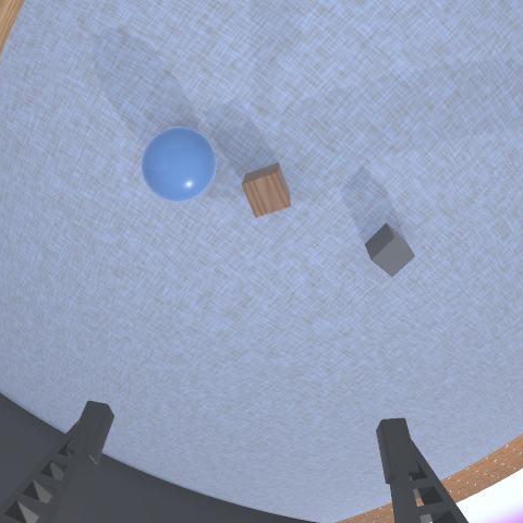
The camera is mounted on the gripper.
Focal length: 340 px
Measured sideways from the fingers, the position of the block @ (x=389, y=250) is 11.8 centimeters right.
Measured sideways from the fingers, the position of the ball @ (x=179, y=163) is 6.7 centimeters left.
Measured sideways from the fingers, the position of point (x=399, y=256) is 13.0 centimeters right.
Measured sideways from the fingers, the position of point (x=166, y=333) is 14.0 centimeters left.
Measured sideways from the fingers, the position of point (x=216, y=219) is 5.4 centimeters left.
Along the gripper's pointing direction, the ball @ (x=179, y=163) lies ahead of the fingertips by 19.3 centimeters.
